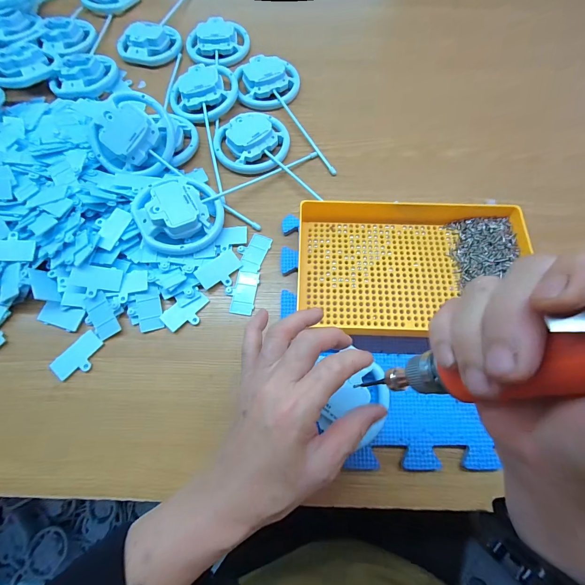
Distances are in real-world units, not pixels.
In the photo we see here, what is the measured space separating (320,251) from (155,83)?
0.425m

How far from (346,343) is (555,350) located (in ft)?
0.439

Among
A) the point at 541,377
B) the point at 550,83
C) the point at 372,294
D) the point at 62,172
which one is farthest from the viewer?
the point at 550,83

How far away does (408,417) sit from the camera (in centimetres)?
28.6

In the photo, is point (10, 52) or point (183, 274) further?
point (10, 52)

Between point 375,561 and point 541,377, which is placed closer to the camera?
point 541,377

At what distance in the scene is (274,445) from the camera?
174mm

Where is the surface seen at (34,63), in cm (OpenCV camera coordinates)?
(-39.8, -35.3, 46.0)

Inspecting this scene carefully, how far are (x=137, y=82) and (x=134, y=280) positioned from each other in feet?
1.235

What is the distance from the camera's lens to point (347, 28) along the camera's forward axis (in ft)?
2.184

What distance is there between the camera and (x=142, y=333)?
329 mm

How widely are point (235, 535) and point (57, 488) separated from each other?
0.211 meters

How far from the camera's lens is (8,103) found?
0.470 meters

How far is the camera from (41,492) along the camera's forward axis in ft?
0.887

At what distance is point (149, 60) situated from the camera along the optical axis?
1.630ft

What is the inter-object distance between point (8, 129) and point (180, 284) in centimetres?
34.6

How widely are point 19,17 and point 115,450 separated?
0.735m

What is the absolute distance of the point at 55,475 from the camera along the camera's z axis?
0.279 metres

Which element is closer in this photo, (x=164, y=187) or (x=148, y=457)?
(x=148, y=457)

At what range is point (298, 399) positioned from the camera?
0.176 m

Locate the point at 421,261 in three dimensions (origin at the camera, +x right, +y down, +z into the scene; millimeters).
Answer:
(145, -35, 336)

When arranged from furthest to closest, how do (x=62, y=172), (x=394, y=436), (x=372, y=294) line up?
1. (x=62, y=172)
2. (x=372, y=294)
3. (x=394, y=436)

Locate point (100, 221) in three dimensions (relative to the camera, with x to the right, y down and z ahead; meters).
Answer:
(-0.227, -0.084, 0.352)
